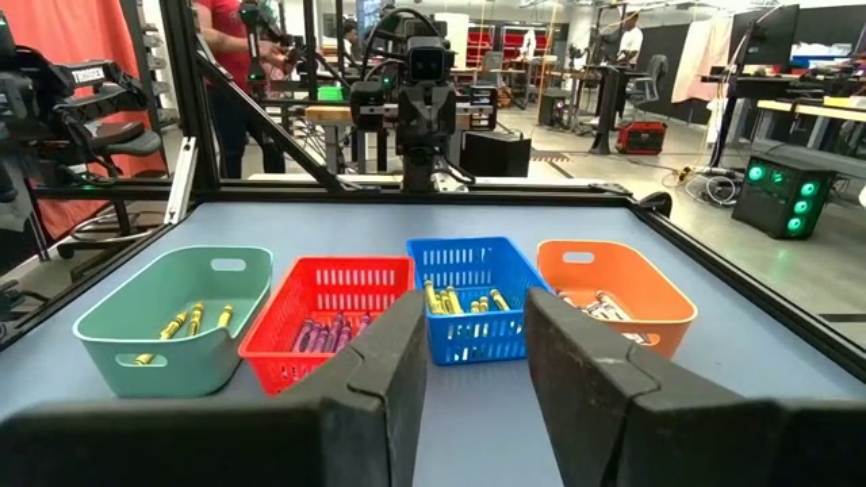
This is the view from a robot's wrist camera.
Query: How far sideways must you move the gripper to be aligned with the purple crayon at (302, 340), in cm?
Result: Probably 12.2 cm left.
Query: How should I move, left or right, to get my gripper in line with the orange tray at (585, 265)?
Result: Right, that's it.
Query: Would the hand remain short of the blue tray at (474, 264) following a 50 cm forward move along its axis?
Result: No
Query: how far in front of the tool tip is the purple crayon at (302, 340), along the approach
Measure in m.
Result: 0.227 m ahead.
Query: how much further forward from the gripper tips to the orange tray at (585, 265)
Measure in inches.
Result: It's 13.3 in.
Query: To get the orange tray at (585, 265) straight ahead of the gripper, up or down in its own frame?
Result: The gripper should go down.
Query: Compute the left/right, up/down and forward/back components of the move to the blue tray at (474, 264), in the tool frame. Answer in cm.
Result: Move the gripper 3.4 cm right, 13.3 cm down and 34.4 cm forward.
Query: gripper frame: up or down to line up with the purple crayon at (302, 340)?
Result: You'd move down.
